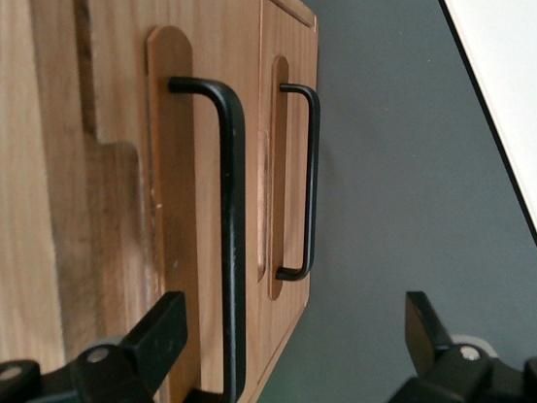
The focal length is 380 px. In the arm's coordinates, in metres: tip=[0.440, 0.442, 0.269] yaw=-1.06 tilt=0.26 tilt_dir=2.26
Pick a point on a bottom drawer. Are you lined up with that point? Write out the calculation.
Bottom drawer: at (290, 44)
Spot straight below the gripper: (371, 173)
Gap right in the picture: about -0.058 m
Gap up in the picture: about 0.131 m
Picture right, in the arm's axes = (cos(yaw), sin(yaw)) = (cos(-1.06), sin(-1.06)) = (0.489, -0.872)
Picture up, in the arm's axes = (-sin(yaw), cos(yaw)) = (0.872, 0.489)
Move = gap right * picture right + gap up * picture up = -0.058 * (0.489, -0.872) + 0.131 * (0.872, 0.489) = (0.086, 0.115) m
Target = tip + move = (0.440, 0.442) + (0.086, 0.115) = (0.526, 0.557) m
Distance to move = sqrt(0.086^2 + 0.115^2) = 0.144 m
Lined up (within 0.02 m)? 0.144 >= 0.02, so no
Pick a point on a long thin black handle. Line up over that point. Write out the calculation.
Long thin black handle: at (229, 228)
Spot straight below the gripper: (371, 173)
Gap right in the picture: about -0.028 m
Gap up in the picture: about 0.027 m, after correcting for the viewing angle (in raw pixels, the point is below the landing spot)
Picture right, in the arm's axes = (cos(yaw), sin(yaw)) = (cos(-1.06), sin(-1.06)) = (0.489, -0.872)
Picture up, in the arm's axes = (-sin(yaw), cos(yaw)) = (0.872, 0.489)
Move = gap right * picture right + gap up * picture up = -0.028 * (0.489, -0.872) + 0.027 * (0.872, 0.489) = (0.010, 0.038) m
Target = tip + move = (0.440, 0.442) + (0.010, 0.038) = (0.450, 0.480) m
Distance to move = sqrt(0.010^2 + 0.038^2) = 0.039 m
Lined up before the move (within 0.02 m)? 0.039 >= 0.02, so no
